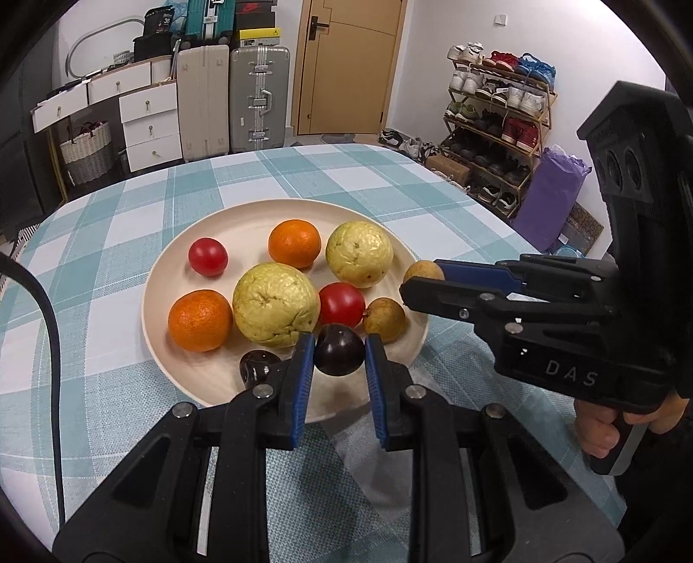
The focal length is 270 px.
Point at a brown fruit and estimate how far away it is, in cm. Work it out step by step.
Position in the image: (383, 320)
Edges: (365, 309), (406, 331)
Size in pixels = √((406 − 365)² + (331 − 309)²) = 47 px
True size ≈ 3.1 cm
Distance = focal length × true size ÷ size in pixels = 270 × 3.1 ÷ 47 = 17.8 cm
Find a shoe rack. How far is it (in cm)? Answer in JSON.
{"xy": [497, 130], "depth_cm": 134.8}
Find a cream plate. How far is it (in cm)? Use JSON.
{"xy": [260, 217], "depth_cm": 26.2}
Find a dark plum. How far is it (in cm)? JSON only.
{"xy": [255, 365], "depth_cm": 13.8}
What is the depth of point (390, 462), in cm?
12.8
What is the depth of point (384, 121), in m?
2.488
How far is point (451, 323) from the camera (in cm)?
21.1
